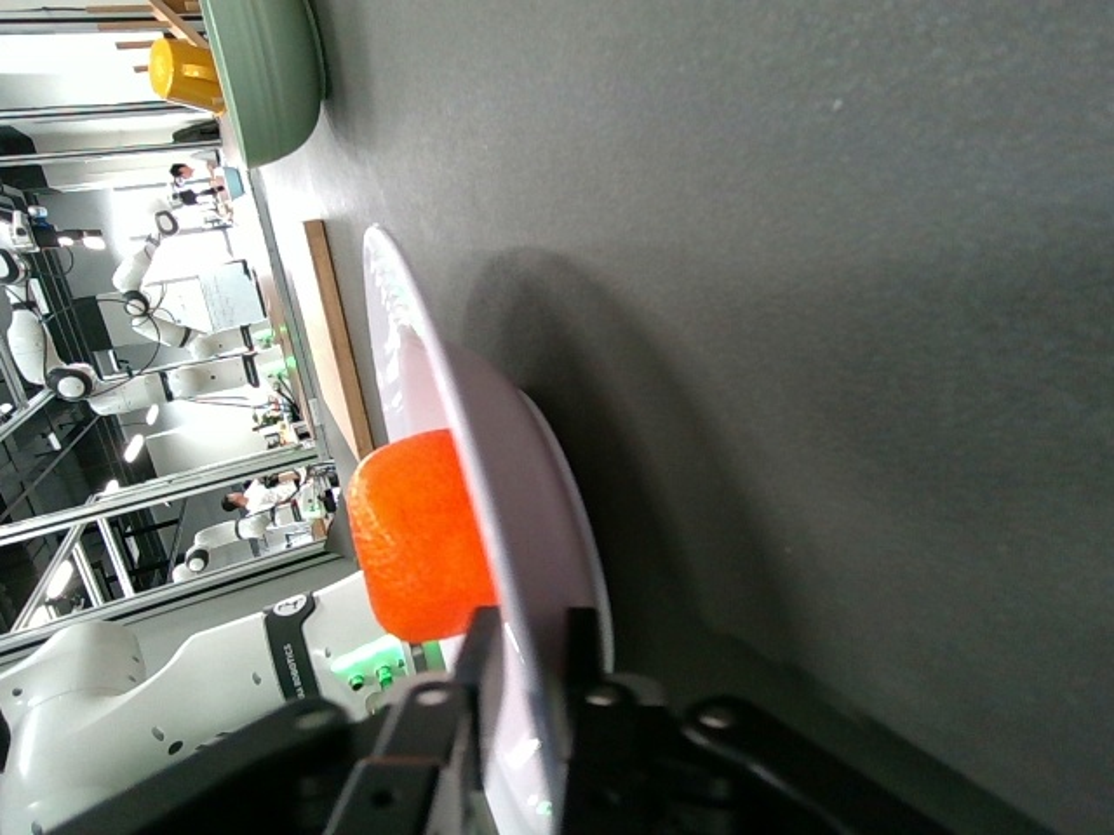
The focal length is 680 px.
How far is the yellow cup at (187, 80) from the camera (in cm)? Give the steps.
Physical span ≈ 6.9 cm
Opposite edges: (181, 104), (197, 47)
Apparent span = √((197 - 181)² + (104 - 47)²) = 59 px
Depth = focal length × physical span / apparent span = 680 × 6.9 / 59 = 79.5 cm
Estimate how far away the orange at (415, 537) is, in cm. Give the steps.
Physical span ≈ 6.2 cm
Opposite edges: (390, 444), (443, 636)
Apparent span = √((443 - 390)² + (636 - 444)²) = 199 px
Depth = focal length × physical span / apparent span = 680 × 6.2 / 199 = 21.2 cm
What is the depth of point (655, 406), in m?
0.149
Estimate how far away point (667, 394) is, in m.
0.143
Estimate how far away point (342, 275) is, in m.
0.567
